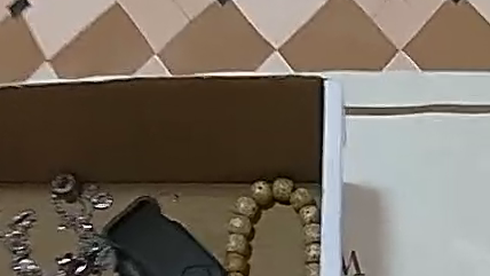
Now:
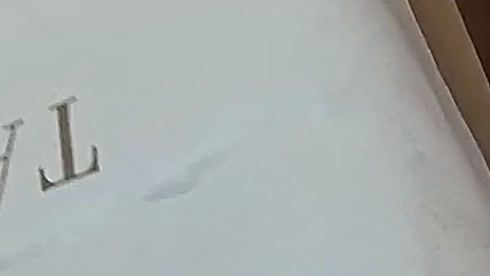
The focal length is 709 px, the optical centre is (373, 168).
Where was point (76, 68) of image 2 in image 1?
out of view
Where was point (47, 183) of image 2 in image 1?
out of view
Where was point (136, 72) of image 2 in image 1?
out of view
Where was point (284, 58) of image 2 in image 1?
out of view
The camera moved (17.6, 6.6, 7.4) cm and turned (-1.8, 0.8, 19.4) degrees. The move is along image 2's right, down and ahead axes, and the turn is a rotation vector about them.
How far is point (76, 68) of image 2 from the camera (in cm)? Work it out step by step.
Same point in image 1: out of view, so can't triangulate
Depth by eye ≈ 19.9 cm
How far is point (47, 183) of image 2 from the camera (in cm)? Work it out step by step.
Same point in image 1: out of view, so can't triangulate
Depth by eye ≈ 18.1 cm
